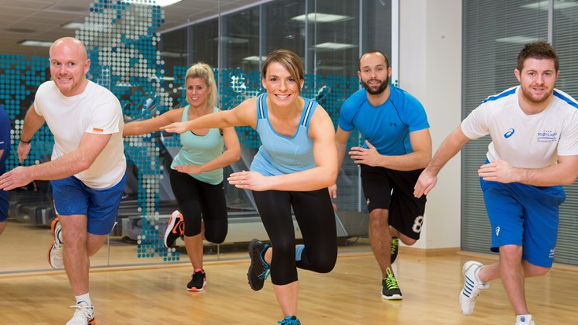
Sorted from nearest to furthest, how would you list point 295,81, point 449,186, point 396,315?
point 295,81 → point 396,315 → point 449,186

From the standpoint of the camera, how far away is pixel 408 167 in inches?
177

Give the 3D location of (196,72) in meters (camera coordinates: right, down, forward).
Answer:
(-0.62, -0.61, 4.80)

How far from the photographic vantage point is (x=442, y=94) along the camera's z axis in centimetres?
695

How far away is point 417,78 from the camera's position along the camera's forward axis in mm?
6969

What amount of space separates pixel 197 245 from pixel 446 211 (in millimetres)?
3032

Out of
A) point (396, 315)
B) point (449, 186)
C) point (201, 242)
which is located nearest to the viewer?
point (396, 315)

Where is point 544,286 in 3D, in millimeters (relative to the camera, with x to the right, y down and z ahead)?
(1821, 887, 5093)

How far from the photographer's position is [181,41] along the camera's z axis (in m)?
5.99

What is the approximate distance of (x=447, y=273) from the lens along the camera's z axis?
18.8ft

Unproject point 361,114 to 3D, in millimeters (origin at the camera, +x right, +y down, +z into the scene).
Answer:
(467, -311, 4646)

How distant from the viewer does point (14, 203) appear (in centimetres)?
528

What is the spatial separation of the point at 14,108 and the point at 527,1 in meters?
4.44

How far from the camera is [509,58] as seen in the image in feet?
21.6

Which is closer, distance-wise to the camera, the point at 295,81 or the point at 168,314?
the point at 295,81

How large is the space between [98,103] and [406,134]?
203 cm

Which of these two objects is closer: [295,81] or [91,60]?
[295,81]

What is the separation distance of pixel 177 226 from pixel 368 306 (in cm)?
158

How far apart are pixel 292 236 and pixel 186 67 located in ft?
9.98

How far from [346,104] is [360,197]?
248cm

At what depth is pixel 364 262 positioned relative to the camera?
644 cm

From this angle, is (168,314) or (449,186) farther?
(449,186)

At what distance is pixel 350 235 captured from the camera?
23.2 ft
